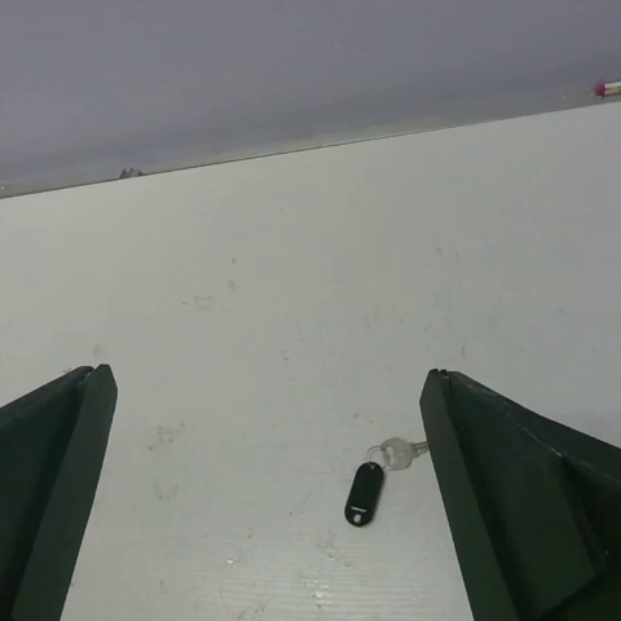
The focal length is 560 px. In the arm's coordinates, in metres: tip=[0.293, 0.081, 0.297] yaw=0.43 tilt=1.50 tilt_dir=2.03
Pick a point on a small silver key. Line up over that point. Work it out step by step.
Small silver key: pixel (401, 452)
Going straight down, the gripper lands at: (413, 578)
Offset right in the image ≈ 0.003 m
Offset up in the image ≈ 0.089 m
Image right, in the arm's axes = (cos(yaw), sin(yaw)) = (cos(0.43), sin(0.43)) = (0.909, 0.417)
Image up, in the arm's axes = (-sin(yaw), cos(yaw)) = (-0.417, 0.909)
Move = offset right * image right + offset up * image up = 0.003 * (0.909, 0.417) + 0.089 * (-0.417, 0.909) = (-0.034, 0.082) m
Target = tip + move = (0.293, 0.081) + (-0.034, 0.082) = (0.259, 0.163) m
Length of the move = sqrt((-0.034)^2 + 0.082^2) = 0.089 m
Lined up already (within 0.02 m)? 0.089 >= 0.02, so no
